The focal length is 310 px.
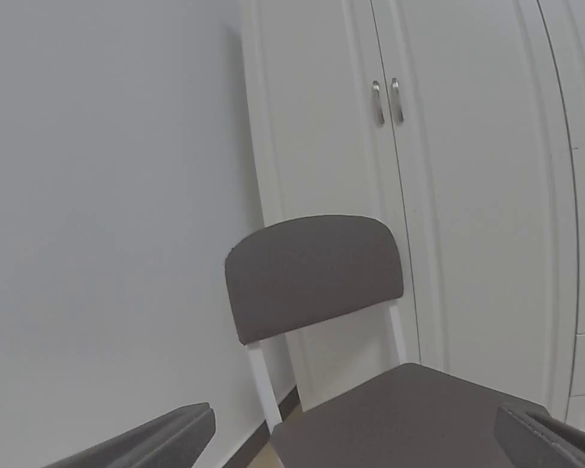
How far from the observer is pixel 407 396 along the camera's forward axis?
20.53 inches

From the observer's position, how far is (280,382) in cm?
109.7

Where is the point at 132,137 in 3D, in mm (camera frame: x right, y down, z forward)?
(-429, -255, 787)

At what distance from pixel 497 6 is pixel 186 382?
4.135 ft

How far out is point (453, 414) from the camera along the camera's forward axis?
16.79 inches

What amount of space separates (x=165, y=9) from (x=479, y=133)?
3.344 ft

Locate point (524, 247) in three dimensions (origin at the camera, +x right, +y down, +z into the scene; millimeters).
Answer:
(513, 24, 570)

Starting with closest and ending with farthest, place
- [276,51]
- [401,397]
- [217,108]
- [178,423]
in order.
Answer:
[178,423] → [401,397] → [276,51] → [217,108]

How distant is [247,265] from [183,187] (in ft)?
1.618

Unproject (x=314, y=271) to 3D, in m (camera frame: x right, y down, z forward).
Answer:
(0.041, 0.072, 0.592)

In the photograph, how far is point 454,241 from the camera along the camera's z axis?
2.134 feet

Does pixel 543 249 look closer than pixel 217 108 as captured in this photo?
Yes

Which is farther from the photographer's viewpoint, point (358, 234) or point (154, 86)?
point (154, 86)

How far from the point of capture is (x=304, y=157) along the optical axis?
2.668ft

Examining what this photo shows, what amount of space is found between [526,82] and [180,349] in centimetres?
110.3

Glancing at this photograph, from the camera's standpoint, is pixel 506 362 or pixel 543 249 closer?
pixel 543 249

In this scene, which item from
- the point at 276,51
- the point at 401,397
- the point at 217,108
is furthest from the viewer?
the point at 217,108

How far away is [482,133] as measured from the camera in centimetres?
59.1

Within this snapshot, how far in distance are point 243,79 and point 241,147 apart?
310 millimetres

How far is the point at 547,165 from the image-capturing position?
52.6 cm

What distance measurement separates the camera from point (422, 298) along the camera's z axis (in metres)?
0.702

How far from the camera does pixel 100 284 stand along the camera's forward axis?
675 mm

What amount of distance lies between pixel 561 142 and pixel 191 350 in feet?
3.586
